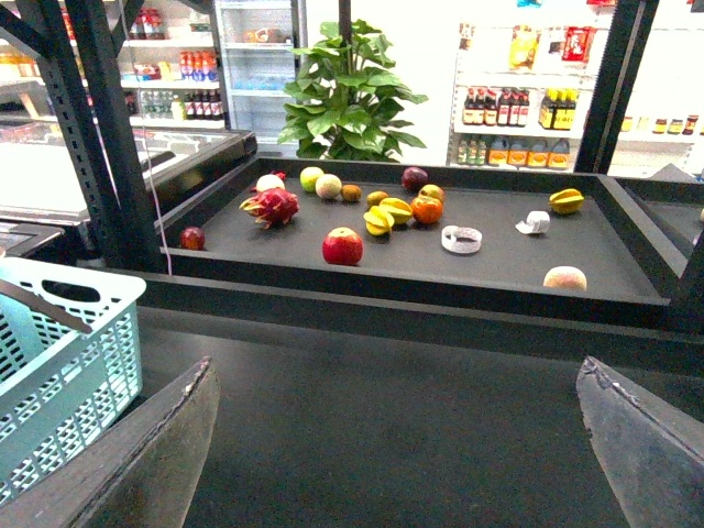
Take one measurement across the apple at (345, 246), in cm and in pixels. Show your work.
Physical size ~ 9.7 cm
Endpoints: (321, 246), (363, 246)
Apparent size = 363 - 321 = 42 px
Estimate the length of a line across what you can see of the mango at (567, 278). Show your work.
Physical size ~ 7.8 cm
Endpoints: (545, 278), (585, 278)
Apparent size = 585 - 545 = 40 px
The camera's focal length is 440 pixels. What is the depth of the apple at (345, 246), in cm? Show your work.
Depth = focal length * physical size / apparent size = 440 * 9.7 / 42 = 101.6 cm
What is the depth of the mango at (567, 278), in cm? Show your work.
Depth = focal length * physical size / apparent size = 440 * 7.8 / 40 = 85.8 cm
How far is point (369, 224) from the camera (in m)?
1.174
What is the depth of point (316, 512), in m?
0.527
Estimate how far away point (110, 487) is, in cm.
6.3
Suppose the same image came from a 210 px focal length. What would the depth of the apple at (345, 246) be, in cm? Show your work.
Depth = focal length * physical size / apparent size = 210 * 9.7 / 42 = 48.5 cm
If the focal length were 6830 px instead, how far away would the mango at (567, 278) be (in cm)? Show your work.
Depth = focal length * physical size / apparent size = 6830 * 7.8 / 40 = 1331.8 cm
